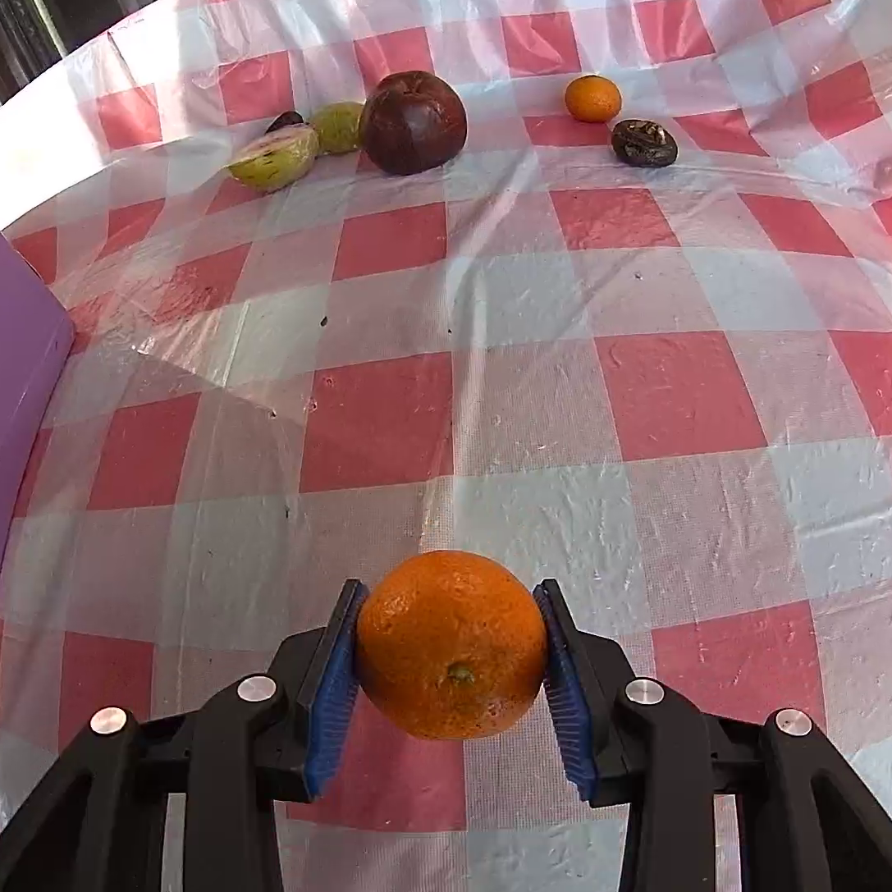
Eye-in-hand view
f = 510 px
### Which way must the camera pan, left or right, for the dark wrinkled fruit at (642, 143) to arrive at the middle of the frame?
Right.

### With equal real widths, which would appear wider in the image: the dark wrinkled fruit at (642, 143) or the orange at (450, 631)?
The orange.

### Suppose a tracker confused the two and placed the small dark round fruit at (413, 116) at the dark wrinkled fruit at (642, 143)'s location. In the image, is its error toward the right or left?
Right.

### If the green fruit at (336, 120) were perfectly sharp in this shot, would any blur on the orange at (450, 631) come from it being in front of the focus or behind the focus?
In front of the focus.

